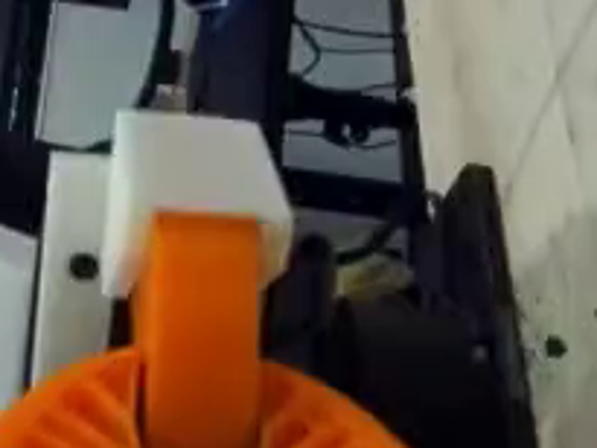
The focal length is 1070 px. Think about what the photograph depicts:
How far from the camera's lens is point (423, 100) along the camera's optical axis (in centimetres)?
60.2

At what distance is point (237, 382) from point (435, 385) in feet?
0.87

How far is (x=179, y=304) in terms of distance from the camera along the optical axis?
0.564 feet

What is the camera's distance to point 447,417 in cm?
42.6

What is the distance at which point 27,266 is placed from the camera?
0.935 feet

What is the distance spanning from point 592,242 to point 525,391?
0.218 ft

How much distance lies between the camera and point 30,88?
244.3 centimetres

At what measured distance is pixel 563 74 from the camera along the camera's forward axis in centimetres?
44.8

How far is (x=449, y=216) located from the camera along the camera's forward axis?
0.51 m

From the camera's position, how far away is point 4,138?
0.35m

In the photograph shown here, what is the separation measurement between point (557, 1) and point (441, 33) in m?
0.13

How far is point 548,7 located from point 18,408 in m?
0.36

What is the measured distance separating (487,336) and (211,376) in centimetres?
29.4

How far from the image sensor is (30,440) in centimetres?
16.4

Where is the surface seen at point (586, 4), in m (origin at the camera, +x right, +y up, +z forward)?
(0.110, 0.084, 0.438)

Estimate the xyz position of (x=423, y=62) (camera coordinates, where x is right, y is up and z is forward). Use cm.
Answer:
(6.7, 8.8, 61.1)

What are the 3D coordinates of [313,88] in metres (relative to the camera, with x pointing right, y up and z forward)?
(0.012, 0.133, 1.079)
